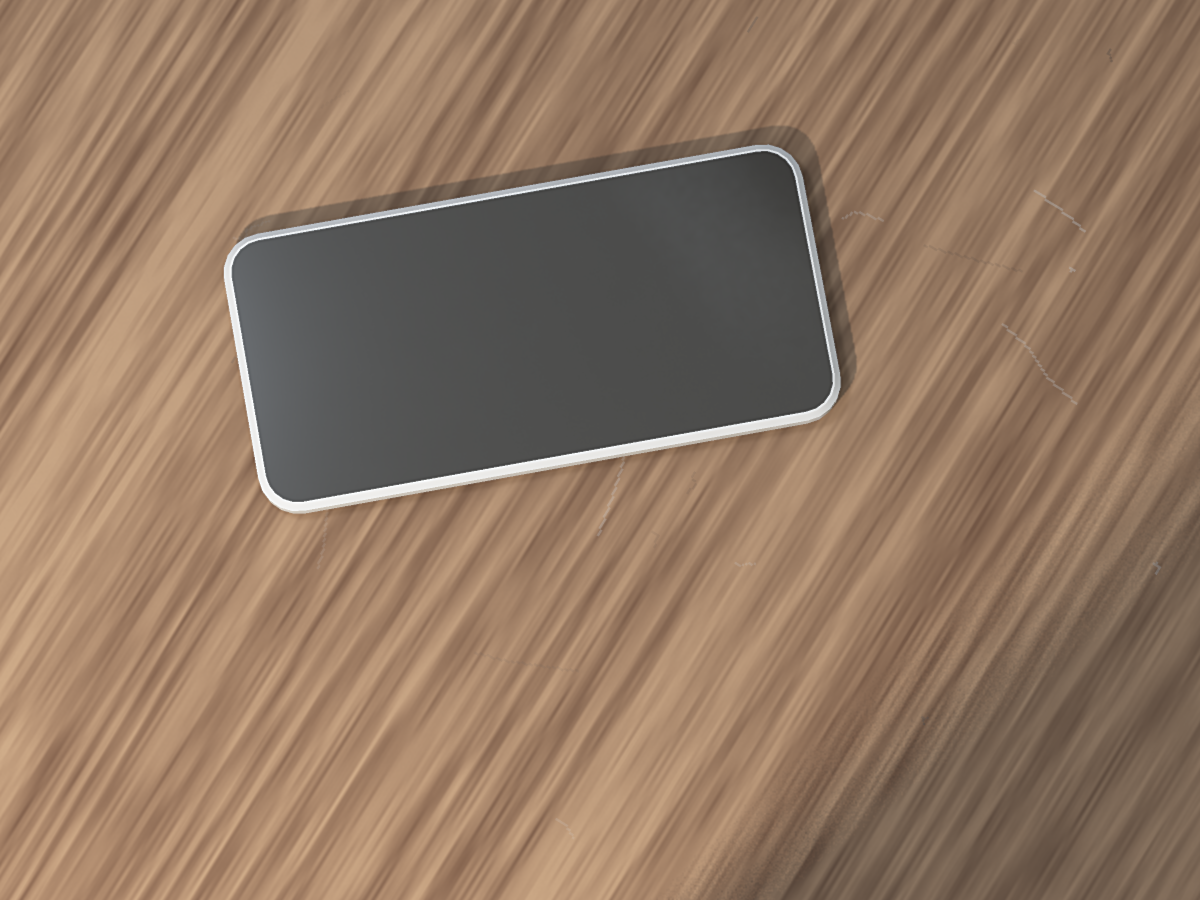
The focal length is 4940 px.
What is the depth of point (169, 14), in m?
1.258
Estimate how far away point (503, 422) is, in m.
1.234
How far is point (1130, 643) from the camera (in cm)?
123.3
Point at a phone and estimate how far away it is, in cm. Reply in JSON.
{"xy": [531, 329], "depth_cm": 123.7}
